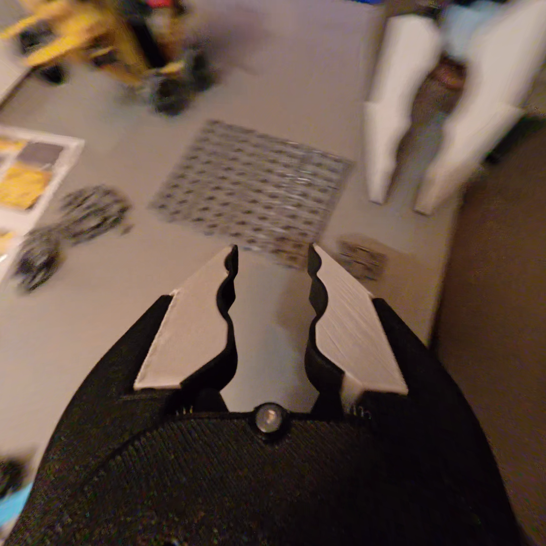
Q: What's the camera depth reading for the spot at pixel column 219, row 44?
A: 28.4 centimetres.
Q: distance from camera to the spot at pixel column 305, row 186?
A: 21.3 centimetres.
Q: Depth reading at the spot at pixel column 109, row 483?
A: 4.3 centimetres.
